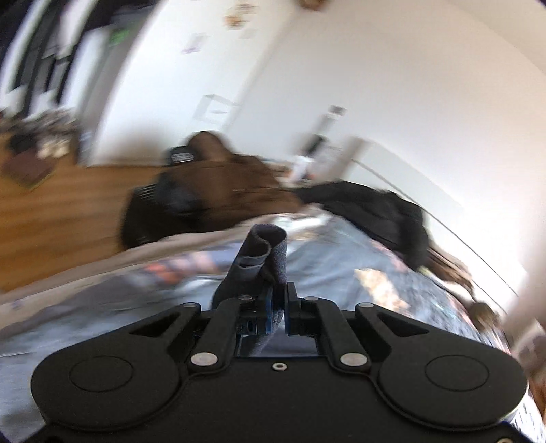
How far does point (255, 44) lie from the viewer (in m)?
1.646

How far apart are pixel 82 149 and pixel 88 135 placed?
0.324 ft

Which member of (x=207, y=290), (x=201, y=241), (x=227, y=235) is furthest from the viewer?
(x=227, y=235)

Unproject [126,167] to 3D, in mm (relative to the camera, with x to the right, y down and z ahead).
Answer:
(-1044, -395, 1490)

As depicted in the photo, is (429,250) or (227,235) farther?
(429,250)

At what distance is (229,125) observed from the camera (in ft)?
6.911

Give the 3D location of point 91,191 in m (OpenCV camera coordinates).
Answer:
(-1.006, -0.182, 1.087)

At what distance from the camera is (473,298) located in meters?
1.244

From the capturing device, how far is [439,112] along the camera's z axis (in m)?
1.426

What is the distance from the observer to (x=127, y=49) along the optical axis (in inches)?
39.67

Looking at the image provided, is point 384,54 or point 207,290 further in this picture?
point 384,54

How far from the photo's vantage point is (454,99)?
135.8 centimetres

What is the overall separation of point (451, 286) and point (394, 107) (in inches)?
49.83

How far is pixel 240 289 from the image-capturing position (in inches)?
4.96

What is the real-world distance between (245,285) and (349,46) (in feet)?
6.994

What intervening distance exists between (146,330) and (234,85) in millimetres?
2129

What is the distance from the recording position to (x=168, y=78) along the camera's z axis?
130.3 centimetres

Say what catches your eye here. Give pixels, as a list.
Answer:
- sleeve (264, 252)
